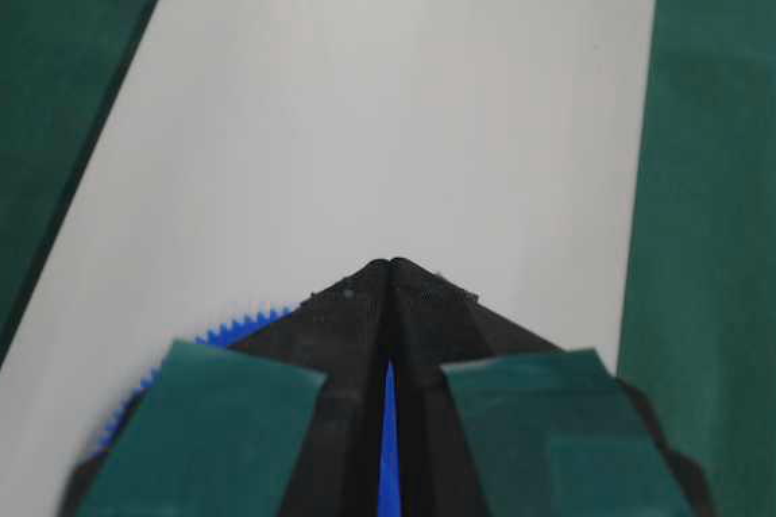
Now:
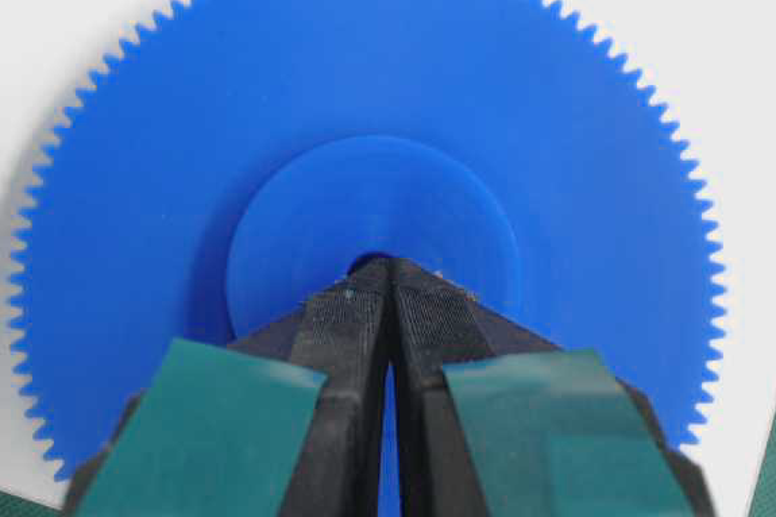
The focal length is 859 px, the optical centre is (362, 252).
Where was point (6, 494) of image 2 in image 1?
out of view
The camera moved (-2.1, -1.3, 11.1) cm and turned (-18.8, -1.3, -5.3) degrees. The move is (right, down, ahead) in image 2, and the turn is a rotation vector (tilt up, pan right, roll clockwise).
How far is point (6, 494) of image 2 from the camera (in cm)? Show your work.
Match in image 1: out of view, so can't triangulate
Depth by eye ≈ 20.3 cm
